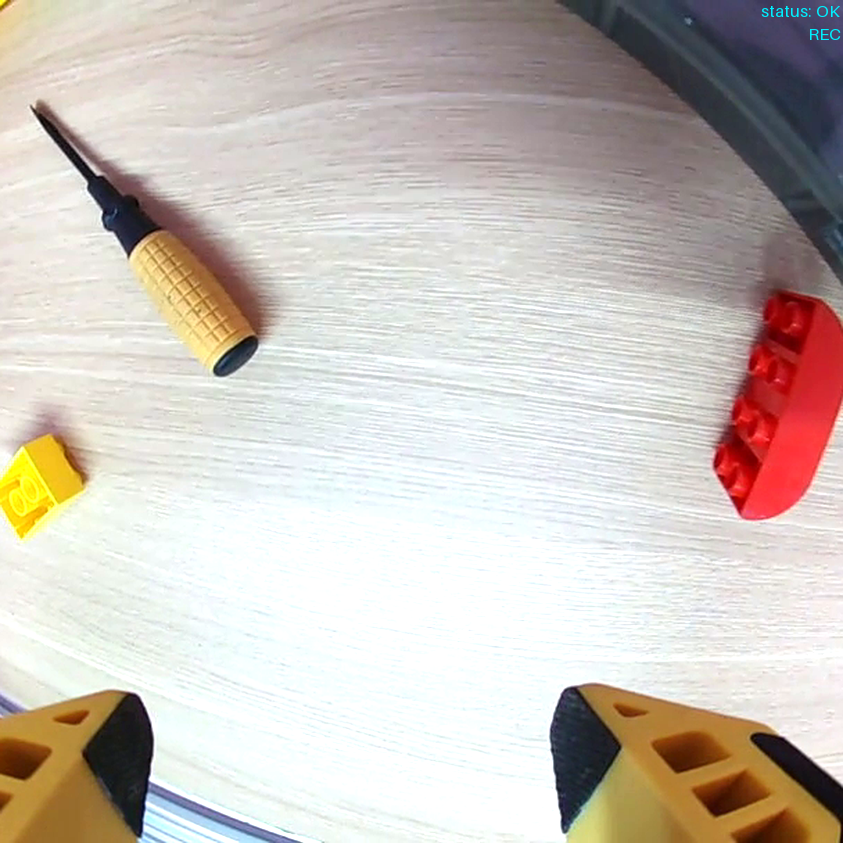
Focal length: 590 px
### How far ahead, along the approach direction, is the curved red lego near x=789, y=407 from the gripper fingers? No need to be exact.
51mm.

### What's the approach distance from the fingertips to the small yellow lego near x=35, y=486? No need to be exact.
146mm.

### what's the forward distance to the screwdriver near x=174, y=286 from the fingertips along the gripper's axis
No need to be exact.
126mm.

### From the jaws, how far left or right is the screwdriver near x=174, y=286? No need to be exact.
Left 57mm.

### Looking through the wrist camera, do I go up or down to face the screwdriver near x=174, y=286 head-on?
Up.

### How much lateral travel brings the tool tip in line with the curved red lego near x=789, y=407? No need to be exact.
Right 115mm.

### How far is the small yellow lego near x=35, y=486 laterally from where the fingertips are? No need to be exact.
Left 144mm.

